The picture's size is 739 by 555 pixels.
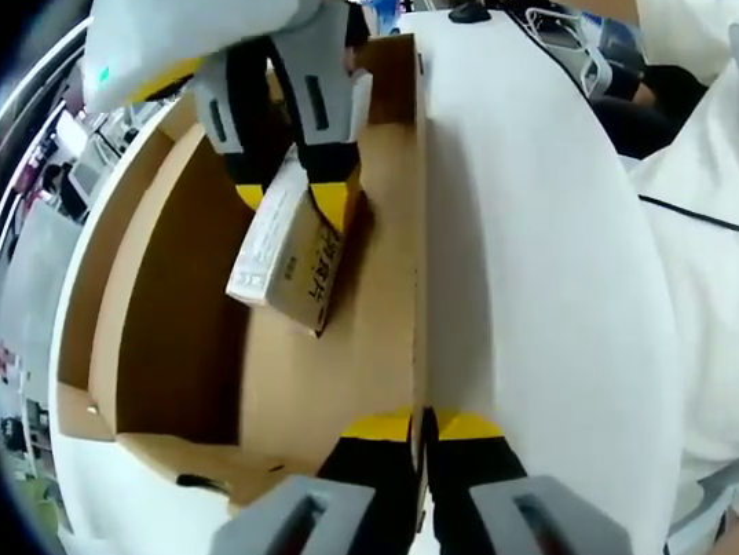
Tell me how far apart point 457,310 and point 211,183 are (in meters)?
0.20

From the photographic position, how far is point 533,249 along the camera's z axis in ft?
0.56

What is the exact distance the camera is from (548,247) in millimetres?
170

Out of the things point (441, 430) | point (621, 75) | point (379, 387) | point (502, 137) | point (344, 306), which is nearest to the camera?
point (441, 430)

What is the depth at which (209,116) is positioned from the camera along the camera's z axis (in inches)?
4.91

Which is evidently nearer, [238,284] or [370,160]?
[238,284]

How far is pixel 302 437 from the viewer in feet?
0.53

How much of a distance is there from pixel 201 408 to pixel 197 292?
0.08 meters

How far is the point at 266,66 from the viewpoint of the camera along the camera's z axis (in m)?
0.13

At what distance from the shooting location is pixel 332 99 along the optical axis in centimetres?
10.8

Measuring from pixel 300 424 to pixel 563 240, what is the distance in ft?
0.71

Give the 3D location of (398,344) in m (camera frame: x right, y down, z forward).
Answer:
(0.017, 0.040, 0.170)

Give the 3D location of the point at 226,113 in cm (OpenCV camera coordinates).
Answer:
(-8.0, -8.5, 12.3)

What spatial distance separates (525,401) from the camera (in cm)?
13.7

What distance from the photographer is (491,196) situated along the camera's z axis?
19.8cm

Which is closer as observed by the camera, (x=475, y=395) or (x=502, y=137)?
(x=475, y=395)

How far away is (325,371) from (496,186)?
18.1cm

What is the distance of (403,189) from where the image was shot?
21.6 cm

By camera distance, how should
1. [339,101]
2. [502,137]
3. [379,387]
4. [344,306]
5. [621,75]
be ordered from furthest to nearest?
[621,75], [502,137], [344,306], [379,387], [339,101]

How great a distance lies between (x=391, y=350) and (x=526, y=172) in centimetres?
17.3

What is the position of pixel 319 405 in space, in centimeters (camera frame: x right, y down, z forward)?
(-3.3, 7.9, 16.8)

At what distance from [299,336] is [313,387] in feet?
0.12

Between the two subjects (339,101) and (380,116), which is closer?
(339,101)
